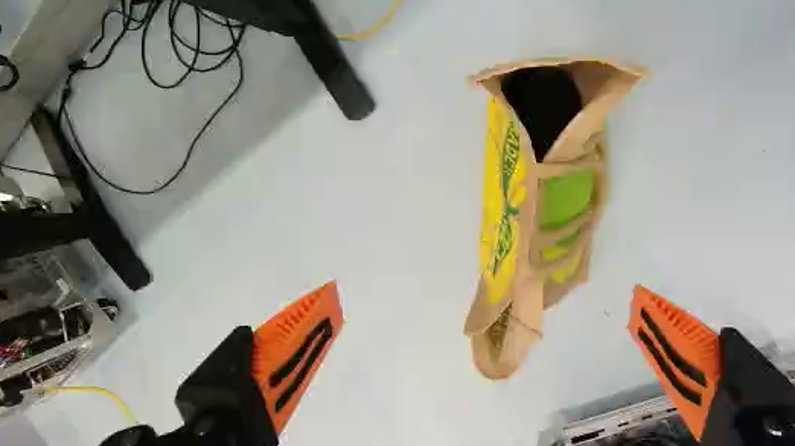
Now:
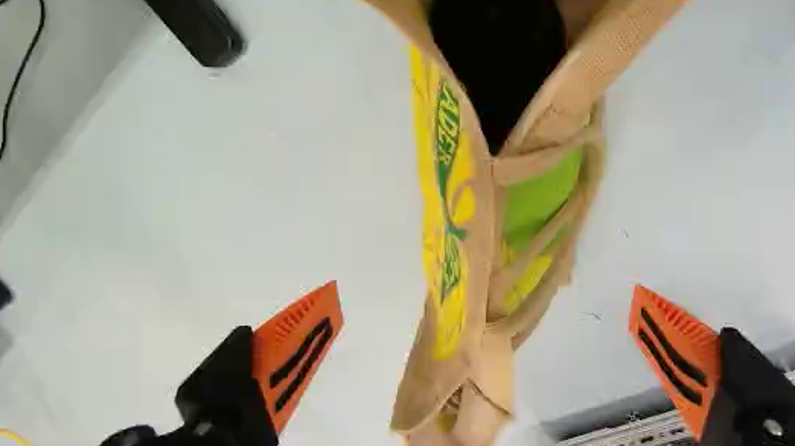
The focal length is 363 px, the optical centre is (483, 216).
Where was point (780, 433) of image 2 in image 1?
on the gripper
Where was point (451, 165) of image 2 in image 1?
[512, 173]
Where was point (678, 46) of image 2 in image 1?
[659, 116]
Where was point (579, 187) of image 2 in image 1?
[591, 205]
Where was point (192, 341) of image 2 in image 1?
hidden
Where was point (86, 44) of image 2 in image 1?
[267, 101]
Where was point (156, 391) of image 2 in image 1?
hidden
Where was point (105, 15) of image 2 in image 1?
[285, 84]
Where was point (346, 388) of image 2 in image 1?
[402, 369]
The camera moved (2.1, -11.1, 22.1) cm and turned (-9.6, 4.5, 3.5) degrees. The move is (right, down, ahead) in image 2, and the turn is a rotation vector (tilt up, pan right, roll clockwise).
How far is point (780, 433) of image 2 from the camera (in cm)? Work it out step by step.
Match in image 1: it moves with the camera, so can't triangulate
Depth by eye ≈ 10.3 cm
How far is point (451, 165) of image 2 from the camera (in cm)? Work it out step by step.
Match in image 1: (512, 173)
Lens distortion: small
With the camera's turn undone = (512, 173) rotated by (9.6, -4.5, -3.5) degrees = (479, 109)
Disparity in y = 109 - 165 = -56 px
Pixels from centre = 109 - 216 = -107 px
Depth = (focal length * move down - pixels from centre * move ahead) / disparity = (363 * (-11.1) - (-107) * 22.1) / (-56) = (-4029.3 - (-2364.7)) / (-56) = -1664.6 / (-56) = 29.7 cm
